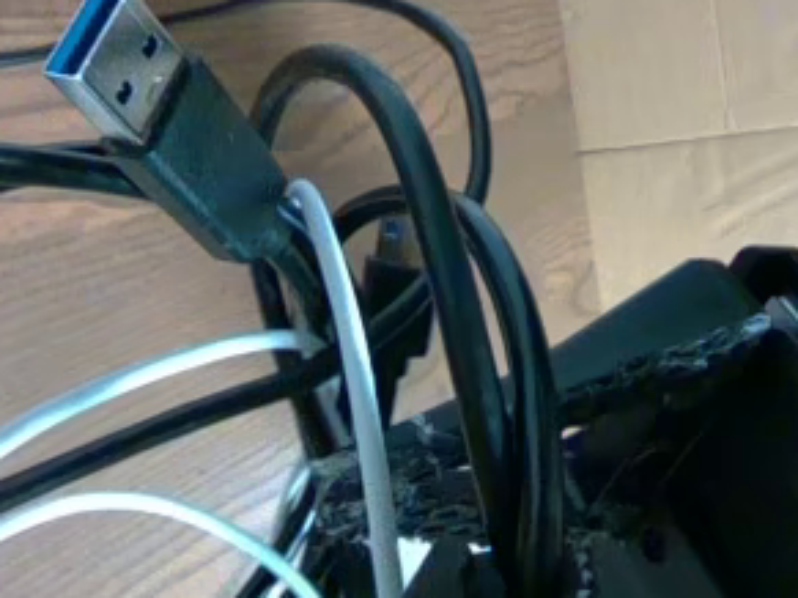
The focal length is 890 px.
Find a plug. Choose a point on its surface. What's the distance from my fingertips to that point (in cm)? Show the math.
Where the fingertips would meet: pixel (521, 588), depth ≈ 9.5 cm
Plug: pixel (185, 146), depth ≈ 11.8 cm
Forward = object depth − fingertip depth = 11.8 − 9.5 = 2.3 cm
Right of the fingertips ≈ -4.5 cm
Down from the fingertips ≈ -5.0 cm
Straight-line distance = √(forward² + right² + down²) = √(2.3² + (-4.5)² + (-5.0)²) = 7.1 cm
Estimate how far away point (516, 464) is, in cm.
9.3
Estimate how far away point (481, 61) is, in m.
0.782
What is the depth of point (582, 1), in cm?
97.1
